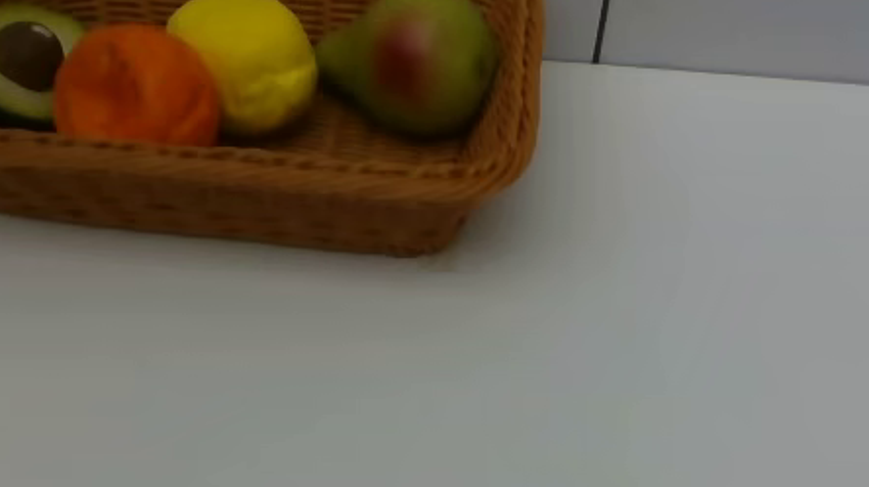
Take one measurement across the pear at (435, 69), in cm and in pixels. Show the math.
True size: about 7.1 cm
Opposite edges: (366, 12), (481, 107)
Size in pixels = sqrt((481 - 366)^2 + (107 - 12)^2) = 149 px
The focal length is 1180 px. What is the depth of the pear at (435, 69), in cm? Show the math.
Distance = focal length * true size / size in pixels = 1180 * 7.1 / 149 = 56.2 cm
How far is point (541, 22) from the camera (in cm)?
55.7
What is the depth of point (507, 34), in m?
0.565
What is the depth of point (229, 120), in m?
0.562
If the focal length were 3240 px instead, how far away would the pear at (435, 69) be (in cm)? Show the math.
Distance = focal length * true size / size in pixels = 3240 * 7.1 / 149 = 154.4 cm
